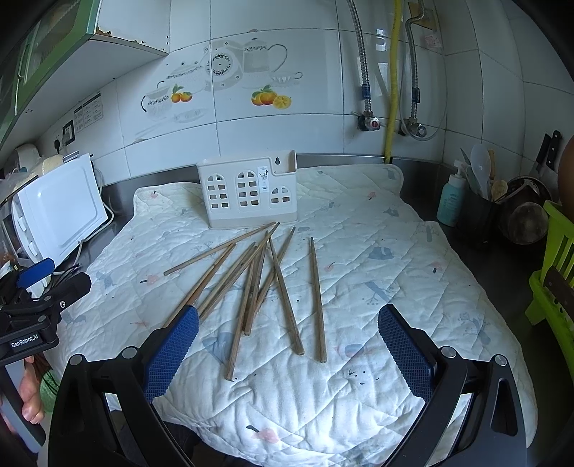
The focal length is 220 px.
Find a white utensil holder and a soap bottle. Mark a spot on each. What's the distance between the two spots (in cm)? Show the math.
White utensil holder: pixel (248, 190), depth ≈ 41.0 cm
Soap bottle: pixel (453, 192), depth ≈ 39.5 cm
Difference in the image plane ≈ 46.1 cm
Depth difference = 41.0 - 39.5 = 1.5 cm
Straight-line distance = √(difference in the image plane² + depth difference²) = √(46.1² + 1.5²) = 46.1 cm
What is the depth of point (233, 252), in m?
0.377
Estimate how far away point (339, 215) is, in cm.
47.5
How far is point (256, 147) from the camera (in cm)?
53.5
